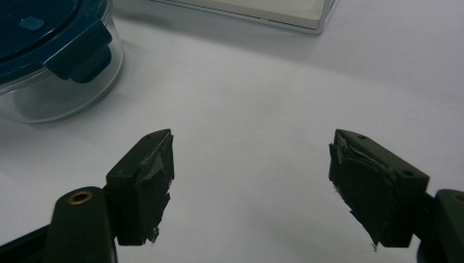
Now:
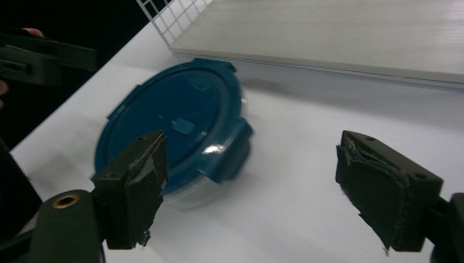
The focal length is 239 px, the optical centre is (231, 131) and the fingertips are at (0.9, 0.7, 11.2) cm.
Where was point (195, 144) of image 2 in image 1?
[41, 40]
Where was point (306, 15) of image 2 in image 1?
out of view
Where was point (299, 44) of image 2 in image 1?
out of view
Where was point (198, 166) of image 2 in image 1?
[38, 58]
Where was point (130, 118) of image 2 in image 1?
out of view
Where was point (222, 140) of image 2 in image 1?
[71, 37]
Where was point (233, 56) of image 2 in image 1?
out of view
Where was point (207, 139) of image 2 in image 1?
[56, 36]
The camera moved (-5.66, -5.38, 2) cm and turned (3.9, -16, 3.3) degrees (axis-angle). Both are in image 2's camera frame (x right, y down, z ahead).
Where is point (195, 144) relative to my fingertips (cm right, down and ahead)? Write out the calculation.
In image 1: (41, 40)
Lens distortion: small
Corrected for the turn = (41, 40) rotated by (-3.9, 16, -3.3) degrees = (131, 78)
Parallax in y = 78 - 144 = -66 px
Pixels from centre = 78 - 131 = -53 px
Depth = (focal length * move down - pixels from centre * move ahead) / parallax = (239 * (-5.38) - (-53) * 2) / (-66) = (-1285.82 - (-106)) / (-66) = -1179.82 / (-66) = 17.9 cm
Right of the camera = (x - centre x) * depth / focal length = (195 - 231) * 17.9 / 239 = -2.7 cm
Down from the camera = (y - centre y) * depth / focal length = (144 - 131) * 17.9 / 239 = 1.0 cm
From the fingertips = (right, down, depth) - fingertips = (-2.7, 1.0, 17.9) - (0.9, 0.7, 11.2) = (-3.6, 0.3, 6.7) cm
If I closed now, would that point be between the fingertips? no
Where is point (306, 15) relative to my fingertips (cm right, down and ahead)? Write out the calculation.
In image 1: out of view, so can't triangulate
Depth ≈ 31.0 cm
Right of the camera ≈ 9.9 cm
Down from the camera ≈ -15.1 cm
From the fingertips = (right, down, depth) - fingertips = (9.9, -15.1, 31.0) - (0.9, 0.7, 11.2) = (9.0, -15.8, 19.8) cm
If I closed now, would that point be between the fingertips? no
